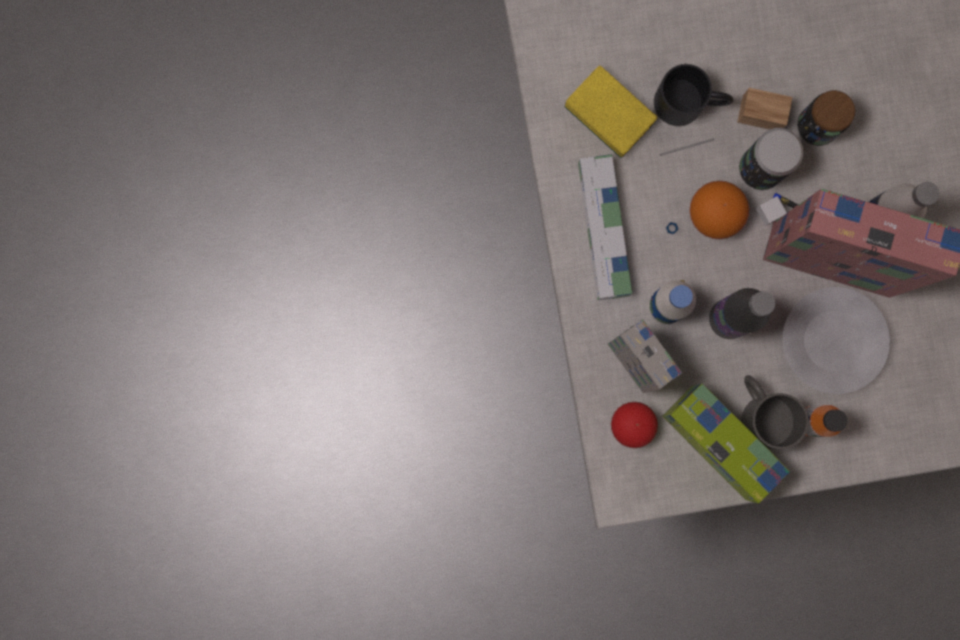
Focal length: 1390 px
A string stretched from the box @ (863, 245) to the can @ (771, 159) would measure 0.2 meters.
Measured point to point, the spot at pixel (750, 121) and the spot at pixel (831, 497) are 1.0 meters apart.
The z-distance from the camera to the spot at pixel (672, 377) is 1.8 meters.
